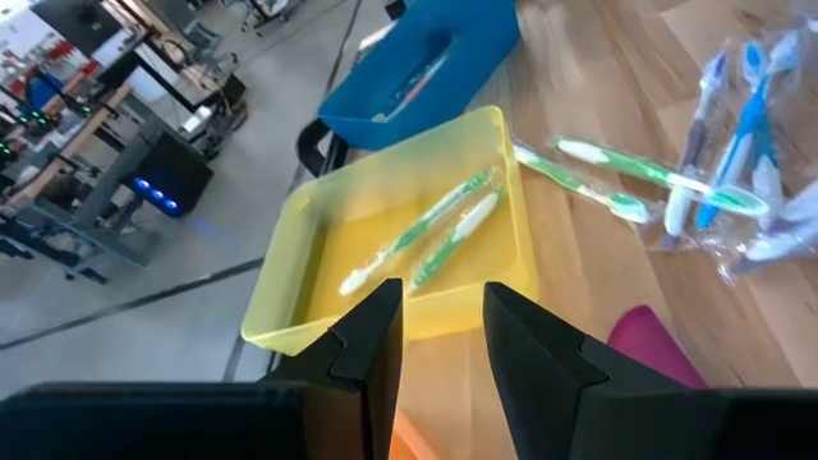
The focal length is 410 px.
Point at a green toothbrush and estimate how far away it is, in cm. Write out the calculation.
Position in the image: (355, 280)
Edge pixels: (340, 292), (492, 167)
Span in the image = sqrt((492 - 340)^2 + (292 - 167)^2) = 197 px
Physical span: about 19.5 cm
Depth = focal length * physical span / span in the image = 410 * 19.5 / 197 = 40.6 cm
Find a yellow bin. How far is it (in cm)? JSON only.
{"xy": [348, 211], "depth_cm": 48.2}
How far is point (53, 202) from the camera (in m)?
2.696
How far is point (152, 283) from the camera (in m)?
2.753
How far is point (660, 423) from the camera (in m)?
0.044
